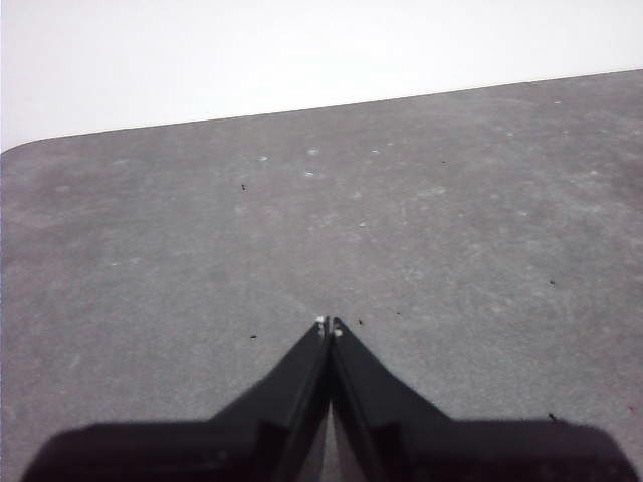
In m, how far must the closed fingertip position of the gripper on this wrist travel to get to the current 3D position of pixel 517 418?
0.163

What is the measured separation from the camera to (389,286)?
344mm

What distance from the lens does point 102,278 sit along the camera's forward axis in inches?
14.74

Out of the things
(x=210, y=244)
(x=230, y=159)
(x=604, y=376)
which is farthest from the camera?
(x=230, y=159)

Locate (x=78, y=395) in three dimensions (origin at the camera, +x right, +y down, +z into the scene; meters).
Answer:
(-0.149, 0.092, 0.274)

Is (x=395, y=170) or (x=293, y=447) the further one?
(x=395, y=170)

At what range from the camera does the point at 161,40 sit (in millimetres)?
655

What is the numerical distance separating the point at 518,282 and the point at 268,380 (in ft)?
0.949

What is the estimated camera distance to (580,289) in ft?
1.076

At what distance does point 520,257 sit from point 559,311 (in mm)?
66

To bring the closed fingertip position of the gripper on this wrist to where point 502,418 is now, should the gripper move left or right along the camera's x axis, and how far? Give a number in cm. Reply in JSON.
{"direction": "right", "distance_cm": 9.2}

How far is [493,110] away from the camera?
684 millimetres

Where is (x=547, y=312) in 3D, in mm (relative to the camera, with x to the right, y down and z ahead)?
(147, 48, 309)

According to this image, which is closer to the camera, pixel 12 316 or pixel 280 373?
pixel 280 373

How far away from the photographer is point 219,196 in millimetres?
493

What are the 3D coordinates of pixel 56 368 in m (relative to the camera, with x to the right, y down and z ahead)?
(-0.174, 0.081, 0.294)

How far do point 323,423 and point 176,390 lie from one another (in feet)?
0.568

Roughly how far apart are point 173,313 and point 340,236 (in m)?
0.156

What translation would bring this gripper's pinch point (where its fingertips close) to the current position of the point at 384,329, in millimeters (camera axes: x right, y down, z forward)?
(37, 32, 172)

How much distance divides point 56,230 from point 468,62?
25.81 inches

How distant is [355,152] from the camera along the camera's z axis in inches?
22.85

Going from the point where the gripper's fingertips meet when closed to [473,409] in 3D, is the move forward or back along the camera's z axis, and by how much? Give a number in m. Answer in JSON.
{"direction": "forward", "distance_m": 0.116}

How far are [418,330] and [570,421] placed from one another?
9.8 centimetres

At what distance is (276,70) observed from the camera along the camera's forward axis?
70.8cm

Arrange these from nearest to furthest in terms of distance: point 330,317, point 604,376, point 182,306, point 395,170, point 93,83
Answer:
point 604,376, point 330,317, point 182,306, point 395,170, point 93,83

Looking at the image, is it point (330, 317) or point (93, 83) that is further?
point (93, 83)

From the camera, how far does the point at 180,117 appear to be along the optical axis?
0.717m
